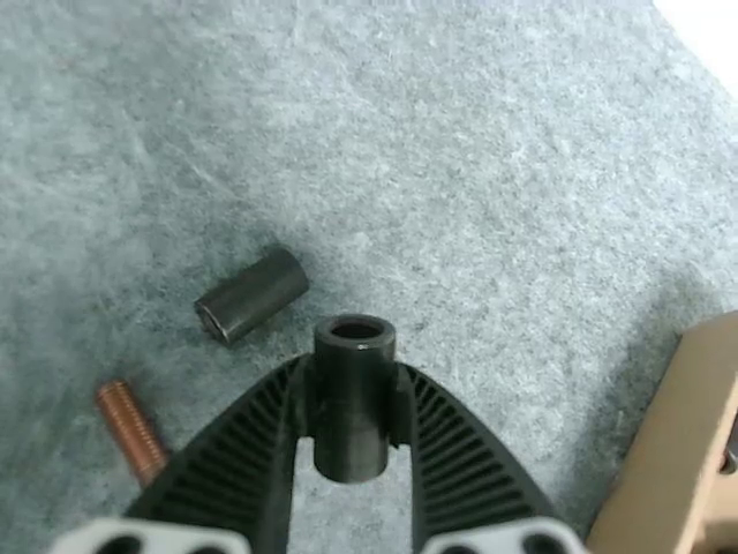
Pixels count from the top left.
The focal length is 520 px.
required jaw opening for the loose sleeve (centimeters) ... 1.7
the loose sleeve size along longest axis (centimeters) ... 3.6
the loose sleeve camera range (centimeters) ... 16.5
